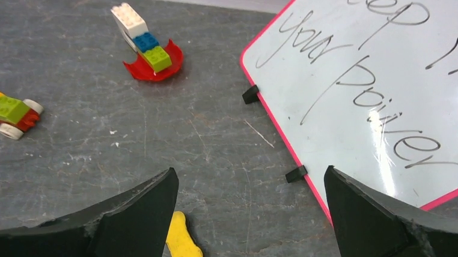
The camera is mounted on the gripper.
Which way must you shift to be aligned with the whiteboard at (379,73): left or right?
right
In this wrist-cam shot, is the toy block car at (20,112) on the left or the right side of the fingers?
left
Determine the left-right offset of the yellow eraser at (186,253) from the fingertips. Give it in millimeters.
left 78
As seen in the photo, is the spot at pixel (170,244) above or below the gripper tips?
below
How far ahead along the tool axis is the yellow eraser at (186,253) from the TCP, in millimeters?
12
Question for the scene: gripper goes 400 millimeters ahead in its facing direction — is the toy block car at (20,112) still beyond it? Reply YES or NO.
NO
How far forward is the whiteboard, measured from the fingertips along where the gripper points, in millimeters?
185
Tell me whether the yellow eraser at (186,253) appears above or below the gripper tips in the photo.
below
